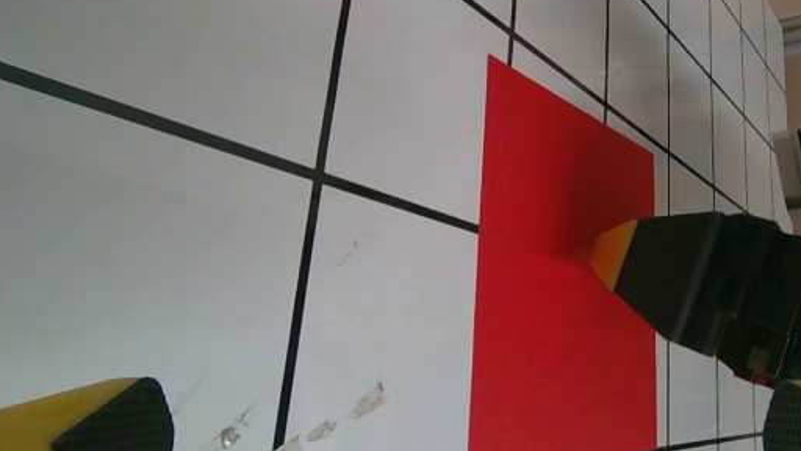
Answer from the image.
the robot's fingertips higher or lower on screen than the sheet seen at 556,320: Lower.
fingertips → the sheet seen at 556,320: 22.1 centimeters.
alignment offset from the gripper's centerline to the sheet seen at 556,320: 4.6 centimeters to the right and 12.5 centimeters down.
